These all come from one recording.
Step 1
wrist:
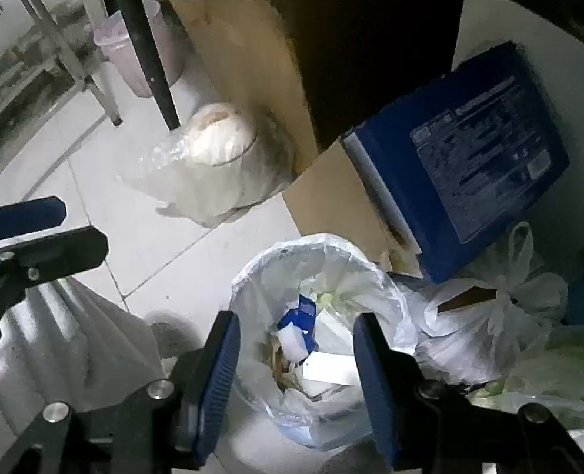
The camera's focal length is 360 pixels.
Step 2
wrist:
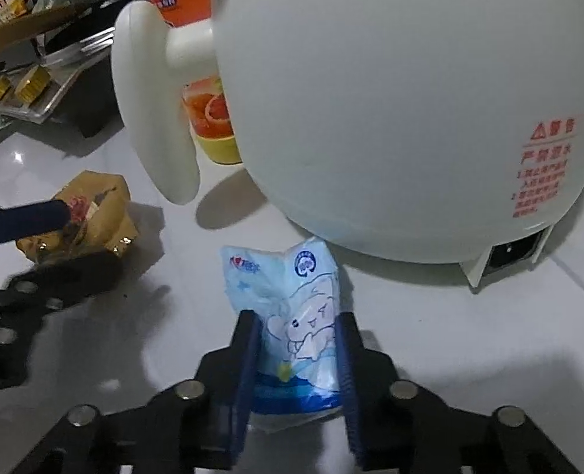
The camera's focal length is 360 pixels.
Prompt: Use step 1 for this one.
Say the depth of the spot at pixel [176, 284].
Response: ~77.5 centimetres.

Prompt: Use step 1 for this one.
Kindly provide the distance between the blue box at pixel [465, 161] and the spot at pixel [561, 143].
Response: ~18.5 centimetres.

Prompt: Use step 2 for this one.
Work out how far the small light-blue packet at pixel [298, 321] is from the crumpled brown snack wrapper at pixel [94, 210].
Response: ~13.4 centimetres.

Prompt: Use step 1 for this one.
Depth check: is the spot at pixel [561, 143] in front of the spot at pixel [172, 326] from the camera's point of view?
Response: Yes.

